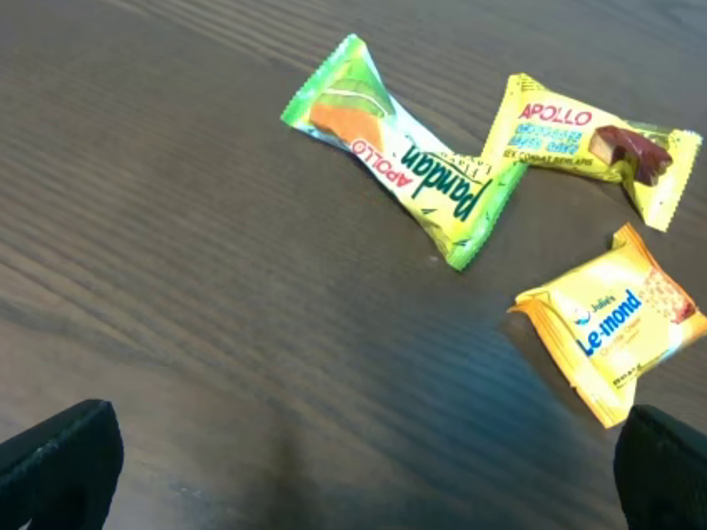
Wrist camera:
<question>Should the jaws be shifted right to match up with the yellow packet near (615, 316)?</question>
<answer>Yes</answer>
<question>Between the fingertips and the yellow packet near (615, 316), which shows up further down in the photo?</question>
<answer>The fingertips</answer>
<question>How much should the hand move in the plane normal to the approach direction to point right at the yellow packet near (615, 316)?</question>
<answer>Right 101 millimetres and down 52 millimetres</answer>
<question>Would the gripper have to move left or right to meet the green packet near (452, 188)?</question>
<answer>Right</answer>
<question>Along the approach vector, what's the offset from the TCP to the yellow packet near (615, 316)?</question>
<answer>About 112 millimetres</answer>
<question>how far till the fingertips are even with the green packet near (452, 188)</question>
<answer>About 155 millimetres</answer>
